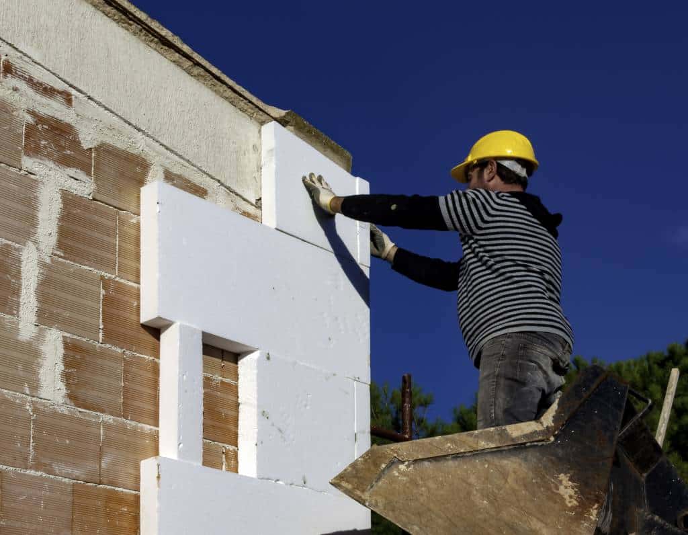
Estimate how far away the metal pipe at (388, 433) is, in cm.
693.4
